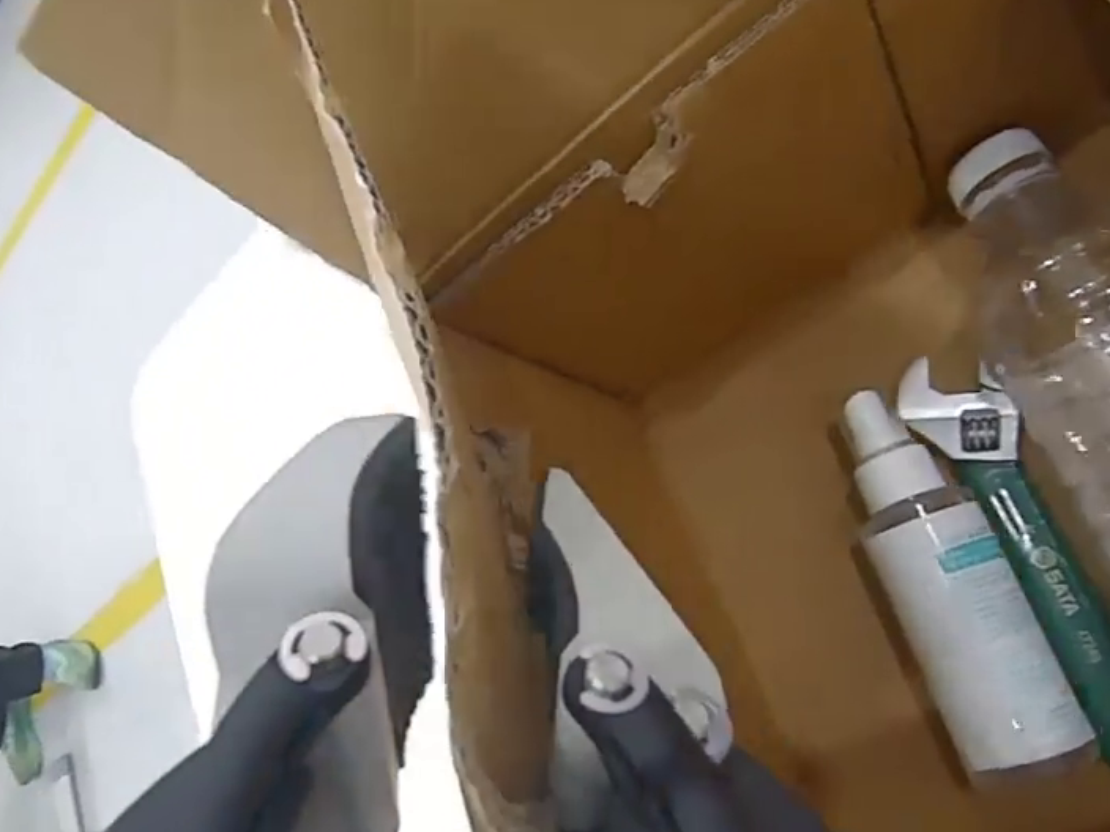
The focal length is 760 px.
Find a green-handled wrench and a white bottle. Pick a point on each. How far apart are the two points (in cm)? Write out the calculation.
Green-handled wrench: pixel (975, 432), depth ≈ 24.0 cm
White bottle: pixel (1009, 709), depth ≈ 22.8 cm
Offset across the image ≈ 8.7 cm
Depth offset = 24.0 − 22.8 = 1.2 cm
Total distance = √(offset across the image² + depth offset²) = √(8.7² + 1.2²) = 8.8 cm
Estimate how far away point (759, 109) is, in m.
0.202
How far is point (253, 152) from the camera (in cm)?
18.2
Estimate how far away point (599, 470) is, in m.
0.284
